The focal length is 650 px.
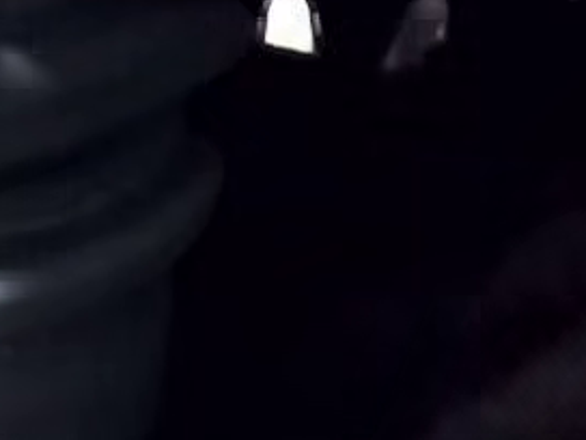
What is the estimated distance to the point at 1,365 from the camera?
0.189 ft

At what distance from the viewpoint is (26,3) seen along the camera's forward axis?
4.1 centimetres

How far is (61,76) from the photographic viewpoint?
44mm

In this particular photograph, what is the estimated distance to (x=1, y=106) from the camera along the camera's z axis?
0.148 feet

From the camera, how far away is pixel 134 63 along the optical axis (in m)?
0.047
